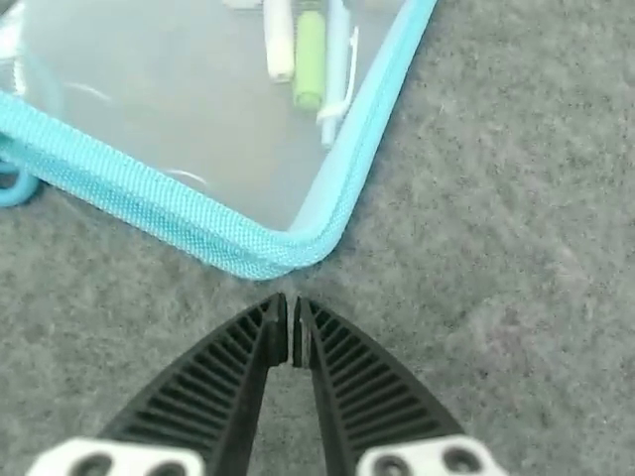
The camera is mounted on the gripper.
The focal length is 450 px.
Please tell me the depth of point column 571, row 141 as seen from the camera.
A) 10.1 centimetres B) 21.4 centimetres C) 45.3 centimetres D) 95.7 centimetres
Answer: B
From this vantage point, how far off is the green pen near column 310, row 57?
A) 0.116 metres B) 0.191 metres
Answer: B
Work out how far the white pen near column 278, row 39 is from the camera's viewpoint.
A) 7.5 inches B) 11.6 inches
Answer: A
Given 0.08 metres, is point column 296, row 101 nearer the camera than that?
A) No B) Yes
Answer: A
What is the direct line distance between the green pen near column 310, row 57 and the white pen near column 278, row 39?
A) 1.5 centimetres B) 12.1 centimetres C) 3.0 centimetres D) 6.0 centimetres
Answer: A
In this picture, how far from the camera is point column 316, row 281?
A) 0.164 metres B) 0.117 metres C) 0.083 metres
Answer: A
